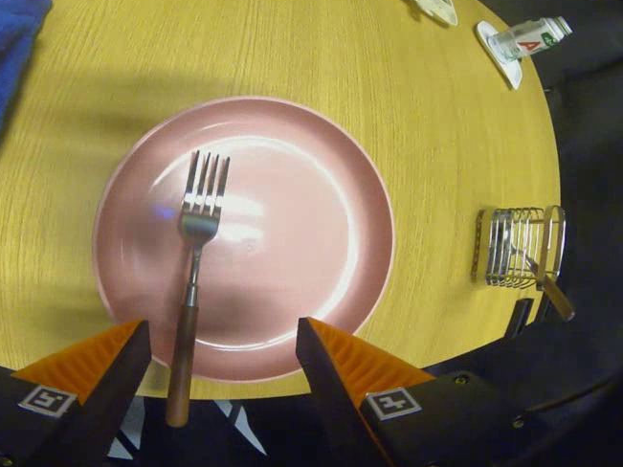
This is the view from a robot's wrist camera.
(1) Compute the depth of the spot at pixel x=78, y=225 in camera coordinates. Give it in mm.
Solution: about 158 mm
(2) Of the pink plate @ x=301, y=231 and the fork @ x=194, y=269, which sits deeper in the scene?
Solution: the pink plate
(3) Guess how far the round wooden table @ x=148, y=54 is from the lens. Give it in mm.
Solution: about 174 mm
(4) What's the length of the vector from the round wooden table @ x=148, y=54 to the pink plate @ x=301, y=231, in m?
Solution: about 0.19 m
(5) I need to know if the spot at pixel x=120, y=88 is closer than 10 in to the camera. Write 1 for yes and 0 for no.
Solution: 1
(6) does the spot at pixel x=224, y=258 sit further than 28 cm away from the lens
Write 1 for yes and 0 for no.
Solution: 0
